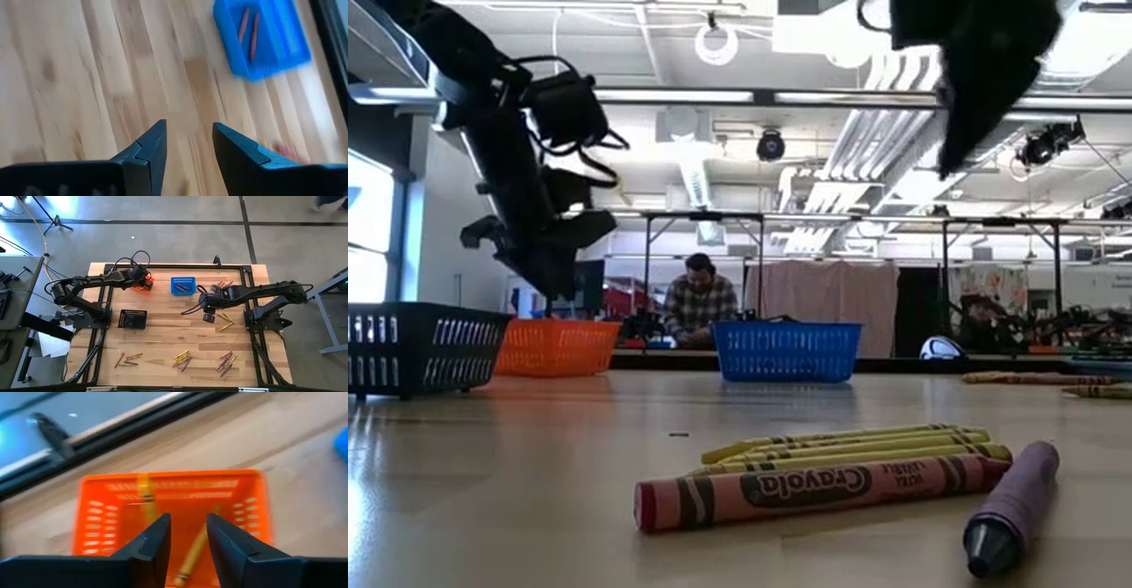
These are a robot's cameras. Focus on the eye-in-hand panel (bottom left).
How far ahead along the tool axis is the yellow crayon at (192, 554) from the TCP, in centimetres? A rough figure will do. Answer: 4 cm
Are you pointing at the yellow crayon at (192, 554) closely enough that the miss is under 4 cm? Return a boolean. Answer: False
